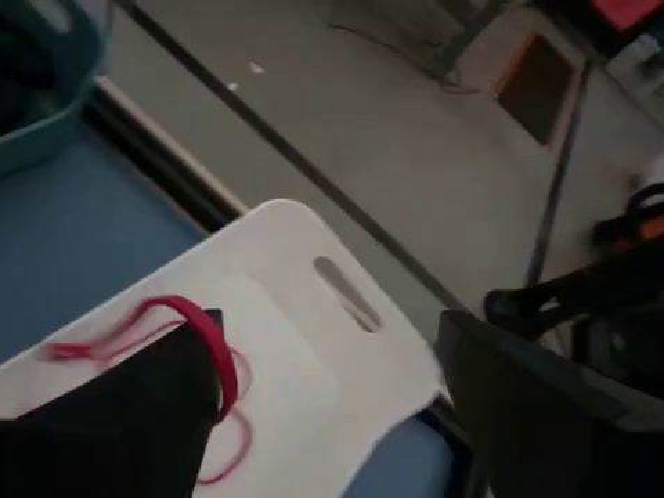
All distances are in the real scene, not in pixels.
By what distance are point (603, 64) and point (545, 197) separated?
7.801 ft

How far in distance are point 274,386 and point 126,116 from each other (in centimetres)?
20.3

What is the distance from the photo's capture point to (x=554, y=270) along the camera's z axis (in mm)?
2187

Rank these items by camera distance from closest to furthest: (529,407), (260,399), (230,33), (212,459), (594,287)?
(529,407) → (212,459) → (260,399) → (594,287) → (230,33)

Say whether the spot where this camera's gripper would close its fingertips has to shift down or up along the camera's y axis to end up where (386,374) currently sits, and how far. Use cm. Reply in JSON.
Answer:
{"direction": "down", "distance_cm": 5.3}

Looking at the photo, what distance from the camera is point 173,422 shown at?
0.234ft

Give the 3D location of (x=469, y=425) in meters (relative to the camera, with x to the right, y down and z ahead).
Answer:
(0.028, 0.036, 0.094)

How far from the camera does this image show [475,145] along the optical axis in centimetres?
232.9

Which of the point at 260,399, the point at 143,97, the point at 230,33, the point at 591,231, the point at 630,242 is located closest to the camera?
the point at 260,399

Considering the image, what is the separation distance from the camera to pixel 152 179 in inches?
11.81

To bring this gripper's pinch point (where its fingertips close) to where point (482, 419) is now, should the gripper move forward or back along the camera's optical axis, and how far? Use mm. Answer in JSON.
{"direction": "back", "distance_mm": 20}

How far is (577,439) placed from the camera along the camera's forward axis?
66mm

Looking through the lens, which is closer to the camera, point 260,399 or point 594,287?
point 260,399

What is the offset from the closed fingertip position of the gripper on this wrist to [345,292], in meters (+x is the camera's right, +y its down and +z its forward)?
(0.006, 0.006, 0.157)

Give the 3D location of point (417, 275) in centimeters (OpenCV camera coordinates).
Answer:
(30.5, 9.8, 167.1)

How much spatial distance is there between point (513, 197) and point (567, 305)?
0.778 m

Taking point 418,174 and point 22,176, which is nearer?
point 22,176

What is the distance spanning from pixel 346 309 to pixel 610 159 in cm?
352.8

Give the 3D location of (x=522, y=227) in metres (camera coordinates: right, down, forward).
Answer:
(0.896, -0.102, 2.216)

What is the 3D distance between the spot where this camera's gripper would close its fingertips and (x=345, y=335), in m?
0.177

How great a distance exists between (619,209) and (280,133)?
91.17 inches

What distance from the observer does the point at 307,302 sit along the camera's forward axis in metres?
0.288

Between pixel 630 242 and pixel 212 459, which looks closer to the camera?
pixel 212 459

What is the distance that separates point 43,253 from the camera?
243 millimetres

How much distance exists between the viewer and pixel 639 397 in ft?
0.222

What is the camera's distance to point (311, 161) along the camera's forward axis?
1655 millimetres

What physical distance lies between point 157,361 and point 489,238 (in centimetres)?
208.3
